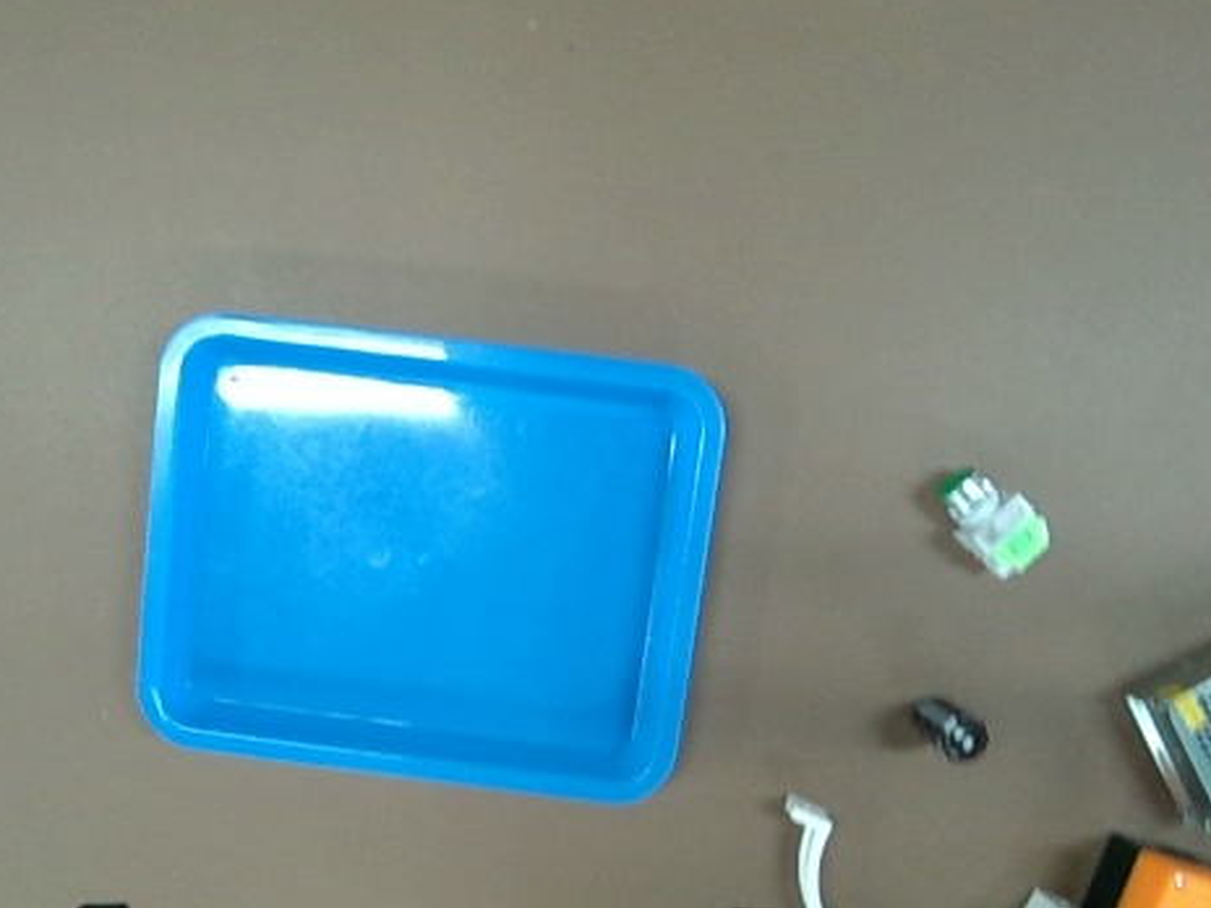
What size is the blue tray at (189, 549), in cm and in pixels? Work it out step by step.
Real size ≈ 33.6 cm
Edges: (147, 525), (702, 592)
Size in the image = √((702 - 147)² + (592 - 525)²) = 559 px
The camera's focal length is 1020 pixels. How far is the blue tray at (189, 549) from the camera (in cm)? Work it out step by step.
Distance = focal length · real size / size in the image = 1020 · 33.6 / 559 = 61.3 cm
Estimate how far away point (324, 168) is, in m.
0.602
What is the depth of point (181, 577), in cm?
62.4
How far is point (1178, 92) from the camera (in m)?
0.578
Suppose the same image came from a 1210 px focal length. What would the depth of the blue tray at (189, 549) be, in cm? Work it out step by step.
Distance = focal length · real size / size in the image = 1210 · 33.6 / 559 = 72.7 cm
